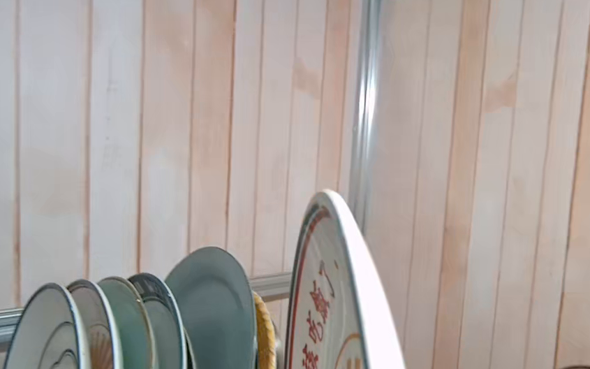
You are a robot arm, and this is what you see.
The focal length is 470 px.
From this vantage point, how far off is the spot at pixel x=459, y=321? Roughly is fine. 838 millimeters.
Estimate the distance that separates the spot at pixel x=511, y=68 and the spot at pixel x=560, y=358. Roughly is fine. 480 millimeters.
Please report the distance between the lens and the spot at pixel x=525, y=74. Roughly is fine. 763 millimeters.
Please tell me the depth of the spot at pixel x=160, y=121 as seen from the camera. Roughly is fine. 794 millimeters.
distance camera the spot at pixel x=511, y=68
Roughly is fine. 784 millimeters.
camera to the spot at pixel x=560, y=358 distance pls
Roughly is fine. 687 millimeters.
Distance of the spot at pixel x=575, y=73 from the lens? Roughly is fine. 696 millimeters.
In this image, is the spot at pixel x=223, y=138 over 1000 millimeters away from the camera? Return a boolean. False
